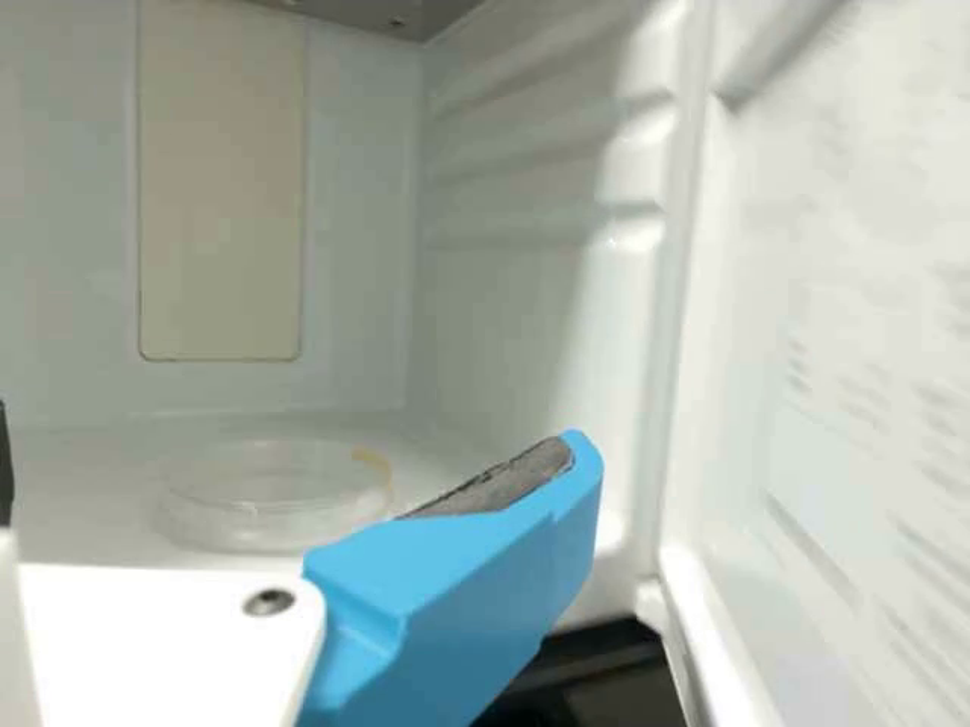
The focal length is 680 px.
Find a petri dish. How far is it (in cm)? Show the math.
Location: (253, 496)
Endpoints: (159, 496), (390, 496)
Size in pixels = 390 - 159 = 231 px
True size ≈ 10.7 cm
Distance = focal length * true size / size in pixels = 680 * 10.7 / 231 = 31.5 cm
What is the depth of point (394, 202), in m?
0.49
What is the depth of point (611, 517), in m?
0.28
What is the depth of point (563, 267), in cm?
32.9
